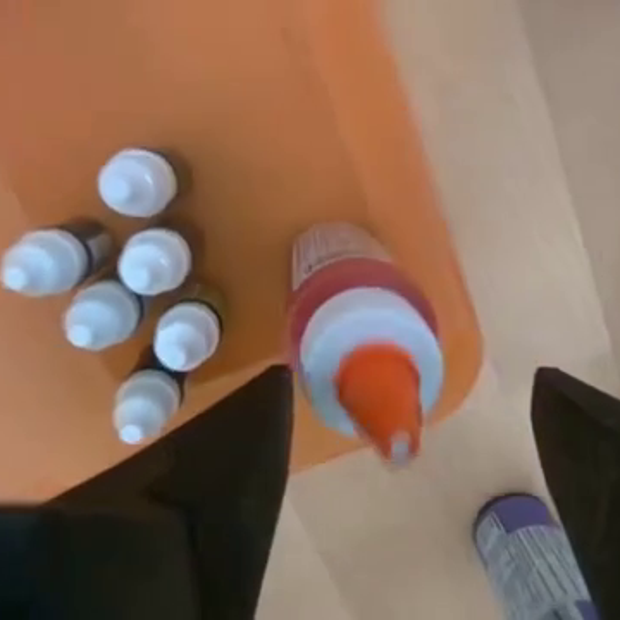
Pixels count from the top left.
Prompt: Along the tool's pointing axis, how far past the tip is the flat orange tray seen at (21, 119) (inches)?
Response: About 3.3 inches along the axis.

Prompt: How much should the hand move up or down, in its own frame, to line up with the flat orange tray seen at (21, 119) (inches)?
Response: The gripper should go 2.0 inches up.

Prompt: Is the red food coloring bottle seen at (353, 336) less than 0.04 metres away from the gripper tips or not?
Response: yes

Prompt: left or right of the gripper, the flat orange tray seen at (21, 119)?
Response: Confirmed: left.

